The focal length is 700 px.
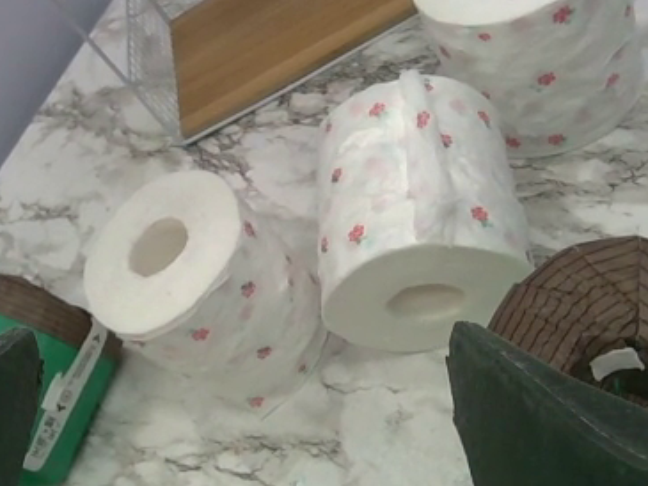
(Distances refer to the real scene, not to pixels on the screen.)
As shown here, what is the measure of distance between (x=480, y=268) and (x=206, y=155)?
328 mm

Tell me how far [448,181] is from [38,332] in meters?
0.279

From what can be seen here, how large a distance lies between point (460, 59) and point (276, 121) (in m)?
0.220

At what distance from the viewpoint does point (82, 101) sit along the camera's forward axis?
753 millimetres

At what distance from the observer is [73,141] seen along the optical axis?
0.717m

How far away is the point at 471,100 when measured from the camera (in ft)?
1.273

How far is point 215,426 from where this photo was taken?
0.447 m

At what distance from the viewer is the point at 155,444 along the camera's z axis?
46.1 cm

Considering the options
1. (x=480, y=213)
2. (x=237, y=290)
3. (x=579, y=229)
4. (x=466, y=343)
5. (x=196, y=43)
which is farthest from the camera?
(x=196, y=43)

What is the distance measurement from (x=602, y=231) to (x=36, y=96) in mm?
702

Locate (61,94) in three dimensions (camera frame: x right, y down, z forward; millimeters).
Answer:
(-304, -172, 785)

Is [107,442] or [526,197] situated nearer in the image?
[526,197]

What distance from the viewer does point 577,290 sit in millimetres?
260

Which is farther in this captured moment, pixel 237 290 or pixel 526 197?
pixel 526 197

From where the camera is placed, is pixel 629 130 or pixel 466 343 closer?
pixel 466 343

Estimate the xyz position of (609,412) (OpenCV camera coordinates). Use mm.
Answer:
(38, 23, 95)

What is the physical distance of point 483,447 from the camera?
12.5 centimetres

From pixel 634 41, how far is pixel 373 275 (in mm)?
213

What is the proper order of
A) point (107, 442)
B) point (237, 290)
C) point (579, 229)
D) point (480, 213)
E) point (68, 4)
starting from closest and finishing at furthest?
1. point (480, 213)
2. point (237, 290)
3. point (579, 229)
4. point (107, 442)
5. point (68, 4)

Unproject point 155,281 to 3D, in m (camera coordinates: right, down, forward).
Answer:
(-0.092, 0.021, 0.374)

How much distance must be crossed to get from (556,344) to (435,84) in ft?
0.600

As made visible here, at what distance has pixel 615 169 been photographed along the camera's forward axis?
0.421m

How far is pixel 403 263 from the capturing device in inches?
13.18
